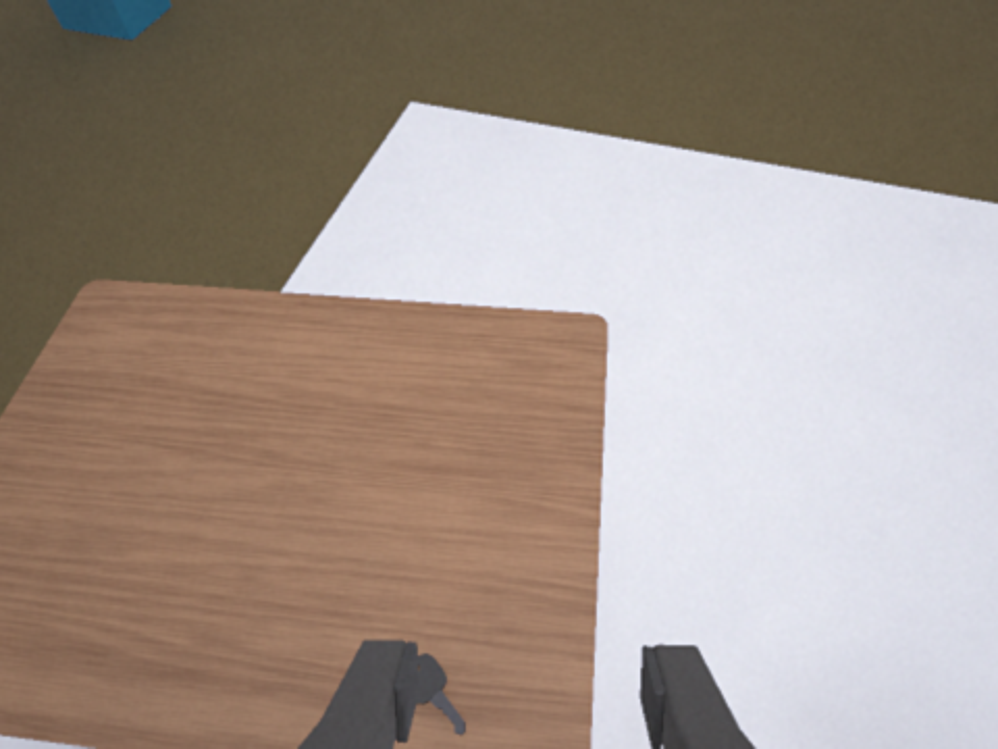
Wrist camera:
In the gripper's camera frame, the direction toward the key at [435, 687] is down.
To land the fingertips on pixel [926, 354], translate the gripper 25 cm right, 0 cm up and 32 cm forward.
Using the gripper's own axes, the move from the fingertips to pixel [433, 215] is 8 cm left, 9 cm up and 42 cm forward.
The side offset from the fingertips to the key at [435, 687] works out to 4 cm left.
